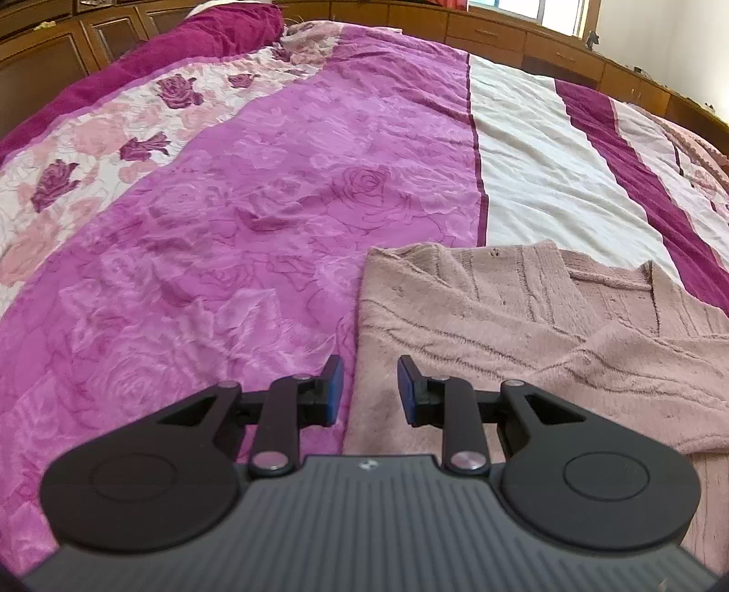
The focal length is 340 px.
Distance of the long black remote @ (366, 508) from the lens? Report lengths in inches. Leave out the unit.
can't see any long black remote
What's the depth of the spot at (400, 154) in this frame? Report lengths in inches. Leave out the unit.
17.0
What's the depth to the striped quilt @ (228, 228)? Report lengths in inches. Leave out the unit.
11.4
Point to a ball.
not found
